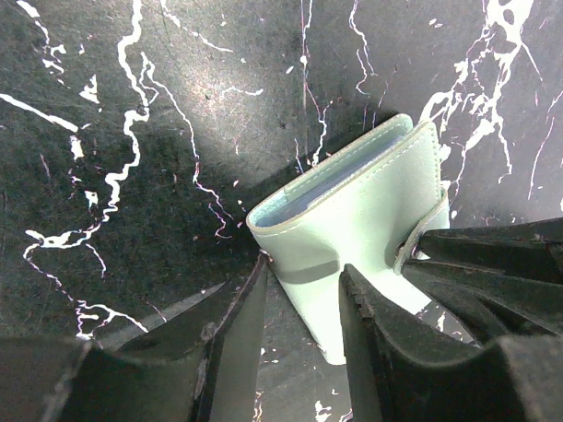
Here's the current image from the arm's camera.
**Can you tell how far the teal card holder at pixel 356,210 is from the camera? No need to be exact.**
0.14 m

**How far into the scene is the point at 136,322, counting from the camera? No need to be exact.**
0.14 m

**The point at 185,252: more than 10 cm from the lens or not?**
yep

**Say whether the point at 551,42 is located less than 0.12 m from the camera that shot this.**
nope

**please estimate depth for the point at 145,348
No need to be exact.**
0.07 m

